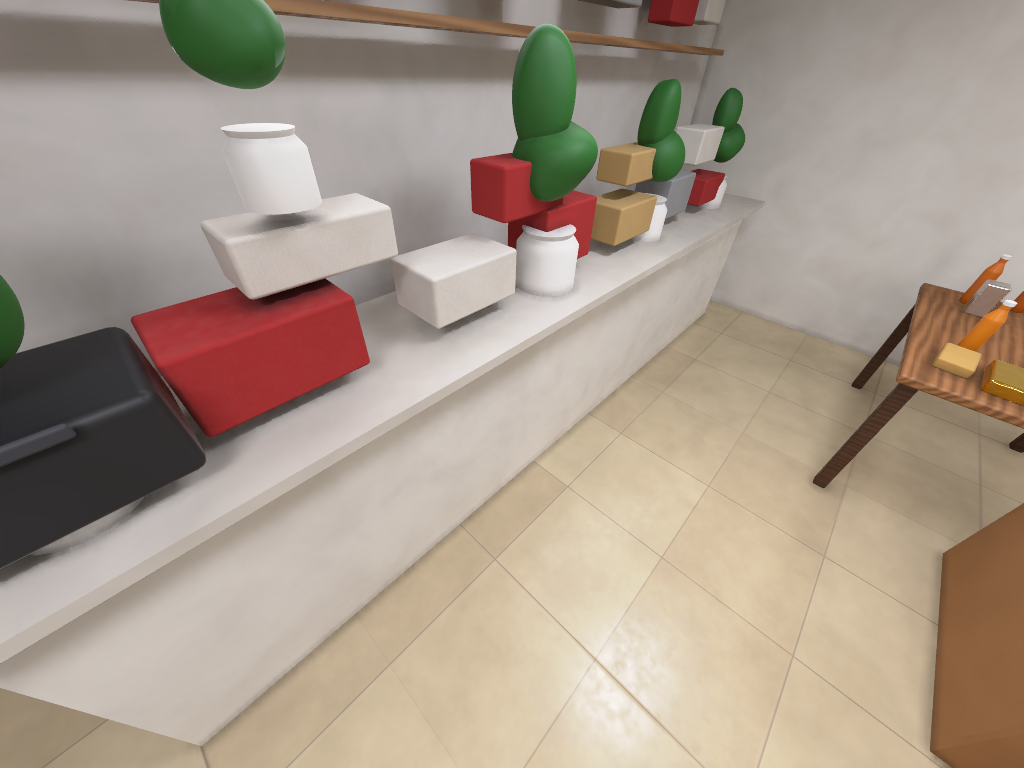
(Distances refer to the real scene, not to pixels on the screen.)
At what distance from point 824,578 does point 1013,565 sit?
583mm

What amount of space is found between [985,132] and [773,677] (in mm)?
3261

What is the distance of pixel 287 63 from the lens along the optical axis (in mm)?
1182

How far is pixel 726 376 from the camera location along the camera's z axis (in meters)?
2.83

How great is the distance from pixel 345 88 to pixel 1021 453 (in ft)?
13.48

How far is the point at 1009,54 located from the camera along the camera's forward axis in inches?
81.54

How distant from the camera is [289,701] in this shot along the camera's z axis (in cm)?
133.3

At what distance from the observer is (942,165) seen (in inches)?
94.44

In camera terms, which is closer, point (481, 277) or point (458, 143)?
point (481, 277)

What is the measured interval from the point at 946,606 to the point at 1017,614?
375mm

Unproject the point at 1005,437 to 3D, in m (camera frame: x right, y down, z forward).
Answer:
(3.160, 0.343, 2.425)

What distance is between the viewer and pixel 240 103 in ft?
3.76

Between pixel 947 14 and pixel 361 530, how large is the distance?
13.301 feet

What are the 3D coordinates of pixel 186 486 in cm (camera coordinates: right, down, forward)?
(-73.1, 23.0, 85.1)

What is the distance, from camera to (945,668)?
142.0cm

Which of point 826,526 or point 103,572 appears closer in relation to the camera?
point 103,572

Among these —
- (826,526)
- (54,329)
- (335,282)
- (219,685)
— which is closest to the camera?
(54,329)

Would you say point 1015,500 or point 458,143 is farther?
point 1015,500

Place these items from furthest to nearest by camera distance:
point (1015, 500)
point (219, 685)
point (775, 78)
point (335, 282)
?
point (775, 78), point (1015, 500), point (335, 282), point (219, 685)

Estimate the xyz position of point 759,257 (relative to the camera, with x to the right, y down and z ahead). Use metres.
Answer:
(2.163, -1.105, 3.309)

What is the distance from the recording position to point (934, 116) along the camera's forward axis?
2335 millimetres

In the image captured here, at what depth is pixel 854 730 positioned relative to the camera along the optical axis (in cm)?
131.8

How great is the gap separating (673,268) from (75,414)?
8.524ft
